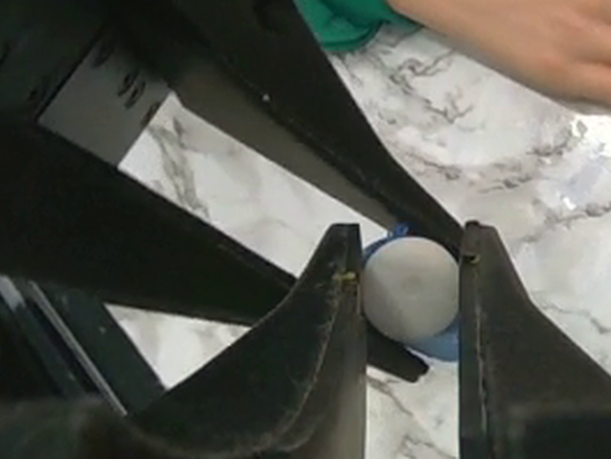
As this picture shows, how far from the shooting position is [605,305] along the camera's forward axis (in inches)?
13.29

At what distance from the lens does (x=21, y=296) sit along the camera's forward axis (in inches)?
22.28

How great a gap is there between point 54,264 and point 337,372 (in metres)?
0.056

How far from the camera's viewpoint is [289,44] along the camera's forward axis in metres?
0.150

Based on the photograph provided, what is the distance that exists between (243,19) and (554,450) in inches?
4.57

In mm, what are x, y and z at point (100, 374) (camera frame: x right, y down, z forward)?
(-107, 76, 520)

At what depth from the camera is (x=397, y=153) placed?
41.9 centimetres

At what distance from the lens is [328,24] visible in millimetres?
423

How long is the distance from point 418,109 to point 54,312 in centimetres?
26.3

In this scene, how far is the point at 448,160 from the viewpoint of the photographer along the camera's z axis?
40.0cm

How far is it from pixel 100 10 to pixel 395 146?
28.0 centimetres

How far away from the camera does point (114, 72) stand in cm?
17.0

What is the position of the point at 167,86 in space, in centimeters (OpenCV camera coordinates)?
(-2.9, -3.1, 19.9)

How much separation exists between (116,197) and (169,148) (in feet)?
1.286

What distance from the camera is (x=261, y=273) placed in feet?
0.527

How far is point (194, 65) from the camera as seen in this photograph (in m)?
0.158

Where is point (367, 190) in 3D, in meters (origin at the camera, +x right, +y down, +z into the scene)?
(0.012, -0.007, 0.171)

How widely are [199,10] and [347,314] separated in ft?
0.171
